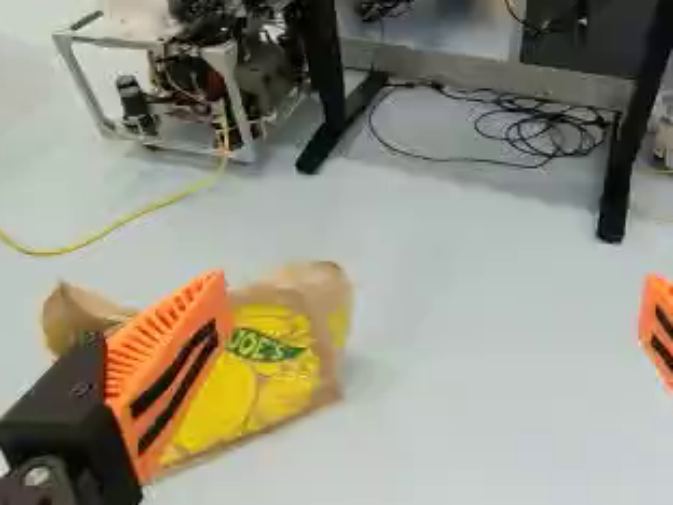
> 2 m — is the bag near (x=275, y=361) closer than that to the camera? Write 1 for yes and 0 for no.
1
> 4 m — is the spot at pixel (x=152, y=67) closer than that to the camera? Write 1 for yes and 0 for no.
1
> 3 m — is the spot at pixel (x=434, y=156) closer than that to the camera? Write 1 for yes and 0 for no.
1
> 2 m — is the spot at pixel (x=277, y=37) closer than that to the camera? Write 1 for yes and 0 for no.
1
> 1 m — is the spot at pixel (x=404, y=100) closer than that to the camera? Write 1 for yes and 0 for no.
0
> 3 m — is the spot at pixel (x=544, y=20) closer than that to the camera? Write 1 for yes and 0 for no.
1
